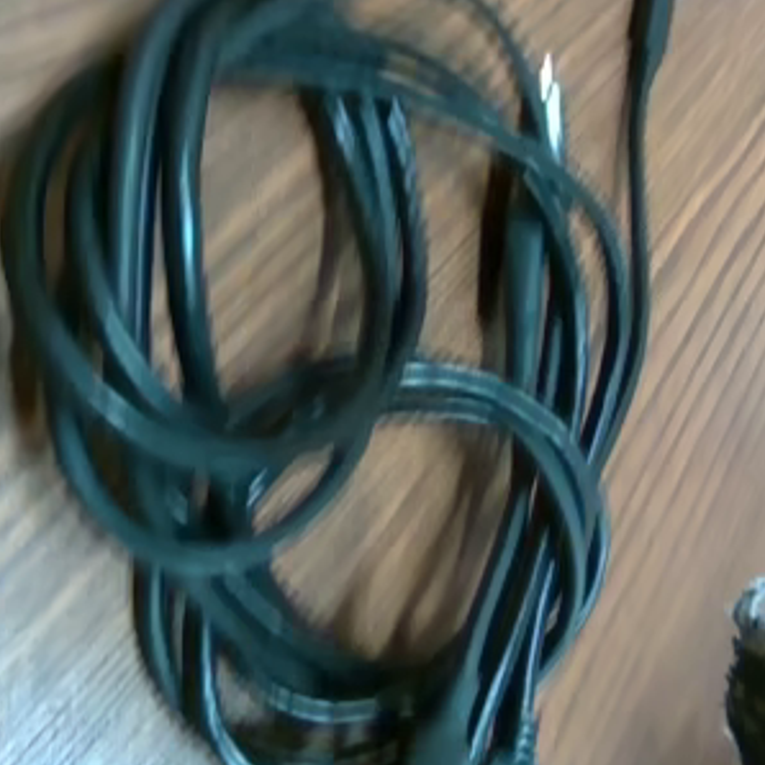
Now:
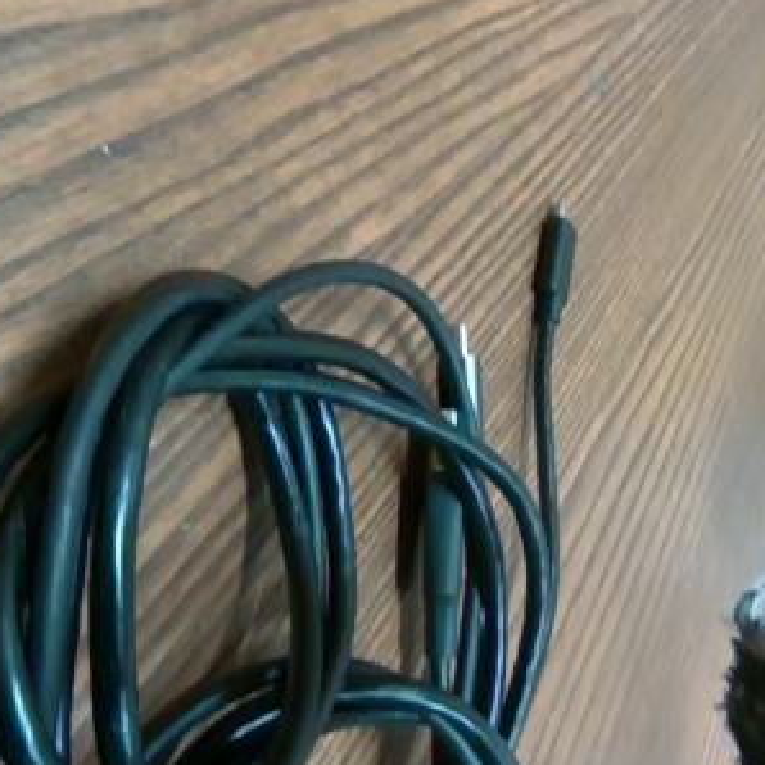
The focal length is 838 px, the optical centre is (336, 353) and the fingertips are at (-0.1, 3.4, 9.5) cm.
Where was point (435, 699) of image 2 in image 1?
[508, 402]
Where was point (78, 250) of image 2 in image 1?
out of view
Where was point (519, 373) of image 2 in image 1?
[610, 133]
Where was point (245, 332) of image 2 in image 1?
[301, 19]
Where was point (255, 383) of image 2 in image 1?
[319, 79]
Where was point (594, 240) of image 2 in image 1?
out of view
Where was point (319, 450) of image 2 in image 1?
[389, 154]
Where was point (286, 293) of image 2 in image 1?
out of view
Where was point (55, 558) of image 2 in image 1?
[124, 179]
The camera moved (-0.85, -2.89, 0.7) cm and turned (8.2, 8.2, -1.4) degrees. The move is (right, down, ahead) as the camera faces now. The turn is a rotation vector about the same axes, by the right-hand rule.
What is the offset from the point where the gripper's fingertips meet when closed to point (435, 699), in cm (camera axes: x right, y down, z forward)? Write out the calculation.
Same point in image 1: (508, 402)
Lens distortion: small
Corrected for the turn = (508, 402) rotated by (-8.2, -8.2, 1.4) degrees = (385, 525)
Parallax in y = 525 - 699 = -174 px
Pixels from centre = 525 - 353 = 172 px
Depth = (focal length * move down - pixels from centre * move ahead) / parallax = (838 * (-2.89) - 172 * 0.7) / (-174) = (-2421.82 - 120.4) / (-174) = -2542.22 / (-174) = 14.6 cm
Right of the camera = (x - centre x) * depth / focal length = (435 - 336) * 14.6 / 838 = 1.7 cm
Down from the camera = (y - centre y) * depth / focal length = (699 - 353) * 14.6 / 838 = 6.0 cm
Offset = (right, down, depth) - fingertips = (1.7, 6.0, 14.6) - (-0.1, 3.4, 9.5) = (1.8, 2.6, 5.1) cm
Between the fingers? no
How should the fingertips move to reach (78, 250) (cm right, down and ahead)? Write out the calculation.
Same point in image 1: out of view, so can't triangulate
Depth ~ 11.9 cm
Right of the camera = (x - centre x) * depth / focal length = (78 - 336) * 11.9 / 838 = -3.7 cm
Down from the camera = (y - centre y) * depth / focal length = (250 - 353) * 11.9 / 838 = -1.5 cm
Offset = (right, down, depth) - fingertips = (-3.7, -1.5, 11.9) - (-0.1, 3.4, 9.5) = (-3.6, -4.9, 2.4) cm
Between the fingers? no
